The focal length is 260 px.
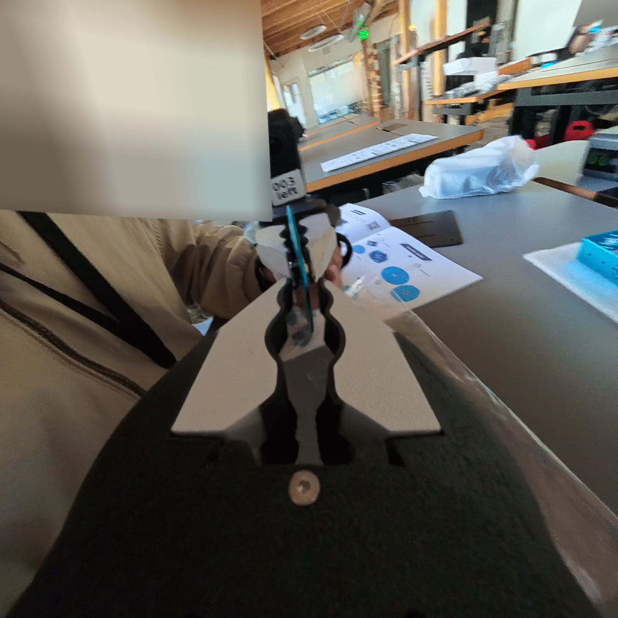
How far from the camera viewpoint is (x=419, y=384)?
2.95 inches

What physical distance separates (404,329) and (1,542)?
0.329 metres

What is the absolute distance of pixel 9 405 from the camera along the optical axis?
0.524ft

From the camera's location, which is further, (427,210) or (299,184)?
(427,210)

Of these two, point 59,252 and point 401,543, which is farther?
point 59,252

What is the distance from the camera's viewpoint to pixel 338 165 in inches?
42.71

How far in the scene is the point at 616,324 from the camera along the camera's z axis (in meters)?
0.219

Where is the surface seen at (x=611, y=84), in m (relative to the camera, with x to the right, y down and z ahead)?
(1.330, -0.988, 1.141)

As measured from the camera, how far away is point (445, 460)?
5.8 cm

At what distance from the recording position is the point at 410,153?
3.018 feet

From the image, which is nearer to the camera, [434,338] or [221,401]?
[221,401]

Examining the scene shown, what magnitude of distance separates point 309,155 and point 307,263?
1721 millimetres

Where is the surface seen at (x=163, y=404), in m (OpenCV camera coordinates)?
(-0.039, 0.026, 0.070)

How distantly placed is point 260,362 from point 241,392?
0.040 feet

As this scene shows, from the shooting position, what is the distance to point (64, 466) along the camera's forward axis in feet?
0.581

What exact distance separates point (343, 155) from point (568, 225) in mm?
1140

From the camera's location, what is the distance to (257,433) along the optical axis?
0.229ft

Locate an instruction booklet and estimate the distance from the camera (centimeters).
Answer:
(401, 267), 37.7 centimeters
